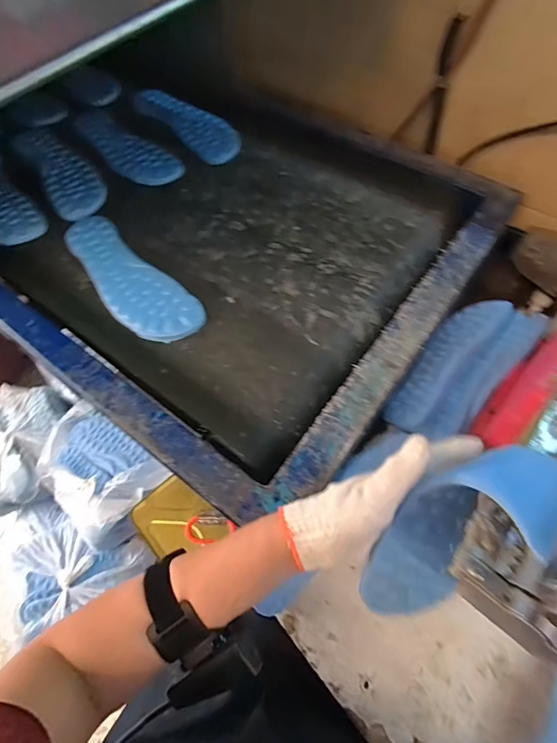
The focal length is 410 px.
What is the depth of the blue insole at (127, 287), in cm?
53.8
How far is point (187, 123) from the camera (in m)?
0.70
